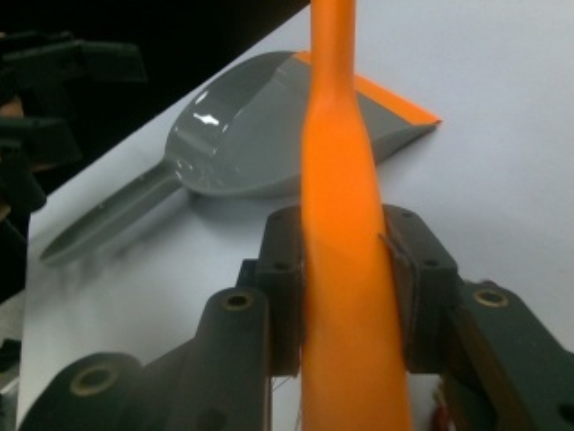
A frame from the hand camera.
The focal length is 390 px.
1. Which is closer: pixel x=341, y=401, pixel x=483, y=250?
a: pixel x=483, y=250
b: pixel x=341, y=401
b
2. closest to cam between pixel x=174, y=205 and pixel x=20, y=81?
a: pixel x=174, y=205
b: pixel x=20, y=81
b
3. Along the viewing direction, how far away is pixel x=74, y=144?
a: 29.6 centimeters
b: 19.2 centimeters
b
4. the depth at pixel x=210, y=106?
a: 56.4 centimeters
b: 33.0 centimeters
b
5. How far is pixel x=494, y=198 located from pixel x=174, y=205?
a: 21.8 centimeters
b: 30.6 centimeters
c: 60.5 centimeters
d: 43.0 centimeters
a
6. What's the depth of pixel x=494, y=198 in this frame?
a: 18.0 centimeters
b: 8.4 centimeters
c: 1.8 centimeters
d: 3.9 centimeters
a
